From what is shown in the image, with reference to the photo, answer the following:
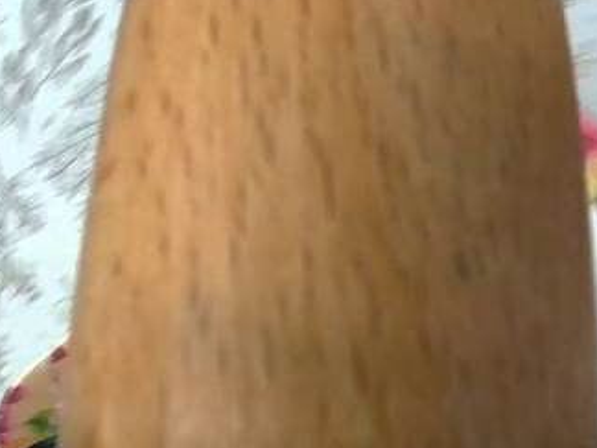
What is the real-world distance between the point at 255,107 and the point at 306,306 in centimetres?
1.3

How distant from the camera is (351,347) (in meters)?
0.05

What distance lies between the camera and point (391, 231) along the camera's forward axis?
48mm

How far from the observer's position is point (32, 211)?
0.977ft

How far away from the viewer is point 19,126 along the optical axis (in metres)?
0.31

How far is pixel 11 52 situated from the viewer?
0.33 m

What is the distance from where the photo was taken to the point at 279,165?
49 mm

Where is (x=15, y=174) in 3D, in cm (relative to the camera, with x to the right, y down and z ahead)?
(-10.6, -1.9, 30.5)

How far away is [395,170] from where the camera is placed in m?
0.05

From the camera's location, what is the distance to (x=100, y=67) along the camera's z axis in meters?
0.32

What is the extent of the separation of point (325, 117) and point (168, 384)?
0.02 m

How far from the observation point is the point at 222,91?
51 millimetres

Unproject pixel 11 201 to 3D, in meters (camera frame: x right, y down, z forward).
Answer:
(-0.106, -0.008, 0.301)

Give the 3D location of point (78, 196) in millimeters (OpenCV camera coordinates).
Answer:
(-81, -10, 297)

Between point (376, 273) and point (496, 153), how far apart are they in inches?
0.48

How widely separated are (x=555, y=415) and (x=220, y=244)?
0.92 inches
